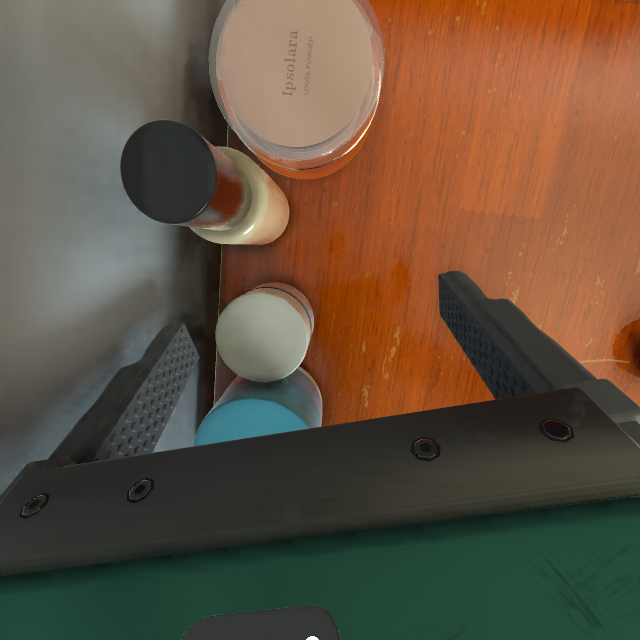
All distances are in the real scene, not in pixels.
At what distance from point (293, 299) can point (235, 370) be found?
0.044 metres

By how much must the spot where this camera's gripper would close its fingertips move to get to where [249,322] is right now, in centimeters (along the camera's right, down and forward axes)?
(-2.9, 0.2, 0.9)

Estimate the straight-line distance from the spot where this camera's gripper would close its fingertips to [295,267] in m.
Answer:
0.057

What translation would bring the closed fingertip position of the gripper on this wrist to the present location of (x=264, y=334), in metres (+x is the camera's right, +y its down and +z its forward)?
(-0.022, 0.008, 0.009)

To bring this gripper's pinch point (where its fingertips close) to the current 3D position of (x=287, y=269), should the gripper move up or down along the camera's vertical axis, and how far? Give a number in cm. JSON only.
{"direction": "up", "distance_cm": 2.9}

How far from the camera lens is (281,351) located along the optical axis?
0.536ft

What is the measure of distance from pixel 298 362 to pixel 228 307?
0.042 metres

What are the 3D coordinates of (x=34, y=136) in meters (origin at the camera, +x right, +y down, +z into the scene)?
(-0.074, -0.047, 0.089)

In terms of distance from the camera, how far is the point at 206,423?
160 mm

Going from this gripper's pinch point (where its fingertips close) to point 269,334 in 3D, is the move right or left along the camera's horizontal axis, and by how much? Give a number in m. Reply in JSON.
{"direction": "left", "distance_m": 0.020}

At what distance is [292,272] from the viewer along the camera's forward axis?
201 mm

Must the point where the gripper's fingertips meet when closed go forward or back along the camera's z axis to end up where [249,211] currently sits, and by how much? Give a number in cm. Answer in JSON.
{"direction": "back", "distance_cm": 2.3}

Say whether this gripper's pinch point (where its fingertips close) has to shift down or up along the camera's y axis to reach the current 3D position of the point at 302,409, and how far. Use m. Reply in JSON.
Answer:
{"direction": "down", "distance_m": 0.044}

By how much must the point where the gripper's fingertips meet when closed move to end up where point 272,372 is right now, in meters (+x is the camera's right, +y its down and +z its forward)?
(-0.019, 0.026, 0.013)

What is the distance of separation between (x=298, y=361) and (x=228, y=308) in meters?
0.041

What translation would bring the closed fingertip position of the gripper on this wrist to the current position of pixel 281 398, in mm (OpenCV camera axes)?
(-14, 38, 9)

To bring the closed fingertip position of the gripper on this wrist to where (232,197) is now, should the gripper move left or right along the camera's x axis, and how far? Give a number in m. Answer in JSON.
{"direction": "left", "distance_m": 0.023}

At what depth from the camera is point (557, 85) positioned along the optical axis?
6.90 inches

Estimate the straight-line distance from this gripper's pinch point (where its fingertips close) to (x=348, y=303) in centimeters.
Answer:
5.6

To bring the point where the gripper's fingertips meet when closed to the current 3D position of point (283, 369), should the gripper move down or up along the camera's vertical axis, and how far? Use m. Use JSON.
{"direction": "down", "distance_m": 0.025}
